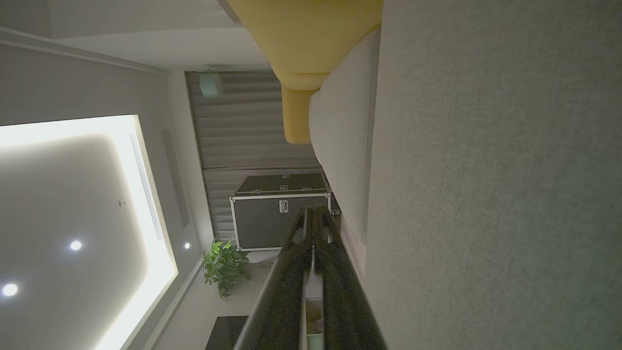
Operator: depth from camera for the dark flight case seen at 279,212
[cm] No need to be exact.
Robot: ~286 cm
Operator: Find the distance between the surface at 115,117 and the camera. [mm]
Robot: ~2421 mm
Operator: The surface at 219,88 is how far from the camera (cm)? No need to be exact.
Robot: ~302 cm
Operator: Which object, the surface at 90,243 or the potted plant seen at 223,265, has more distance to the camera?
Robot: The potted plant seen at 223,265
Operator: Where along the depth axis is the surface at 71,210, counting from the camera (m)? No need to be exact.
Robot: ~1.94 m
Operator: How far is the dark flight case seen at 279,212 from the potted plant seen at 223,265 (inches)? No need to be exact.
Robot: ~48 in
